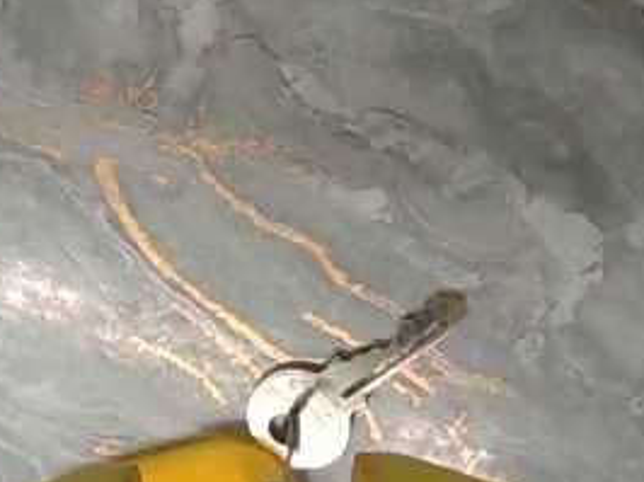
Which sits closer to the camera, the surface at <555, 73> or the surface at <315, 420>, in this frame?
The surface at <555, 73>
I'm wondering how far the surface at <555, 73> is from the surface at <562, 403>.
49 millimeters
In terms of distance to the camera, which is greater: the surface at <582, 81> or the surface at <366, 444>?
The surface at <366, 444>
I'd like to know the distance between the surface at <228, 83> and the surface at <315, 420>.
54 millimeters
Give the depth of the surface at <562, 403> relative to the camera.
146 millimeters
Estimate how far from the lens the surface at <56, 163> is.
147 millimeters
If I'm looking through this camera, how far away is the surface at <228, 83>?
138 millimeters
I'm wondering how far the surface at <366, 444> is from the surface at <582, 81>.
64 millimeters
